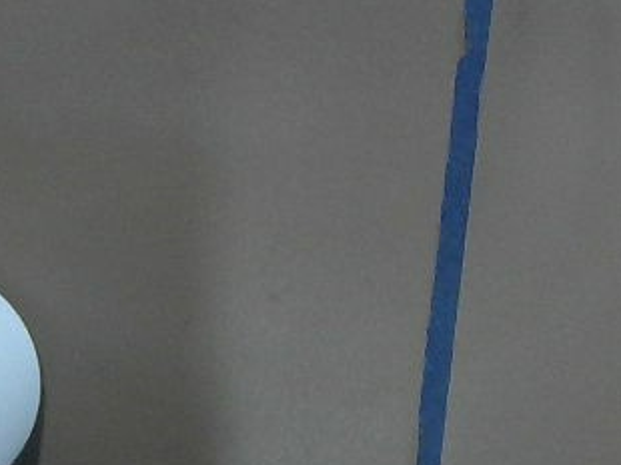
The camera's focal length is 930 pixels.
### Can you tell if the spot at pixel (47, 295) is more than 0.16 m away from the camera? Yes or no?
Yes

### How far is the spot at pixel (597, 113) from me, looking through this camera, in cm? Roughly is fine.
33 cm

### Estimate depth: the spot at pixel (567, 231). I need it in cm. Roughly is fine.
34 cm

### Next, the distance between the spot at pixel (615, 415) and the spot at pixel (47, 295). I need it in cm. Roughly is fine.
21 cm

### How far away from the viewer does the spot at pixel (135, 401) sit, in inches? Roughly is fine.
14 in

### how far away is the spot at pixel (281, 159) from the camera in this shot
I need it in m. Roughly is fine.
0.33 m

